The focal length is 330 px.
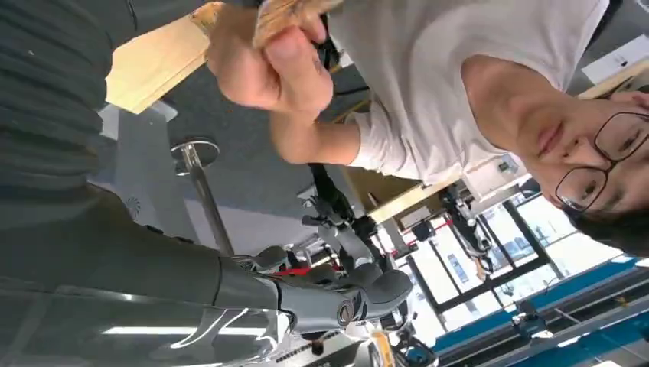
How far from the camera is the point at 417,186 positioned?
7.669 feet

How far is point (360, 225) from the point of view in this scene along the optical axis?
1.893m

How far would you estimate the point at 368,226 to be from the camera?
192.6cm

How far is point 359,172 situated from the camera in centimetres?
269.9
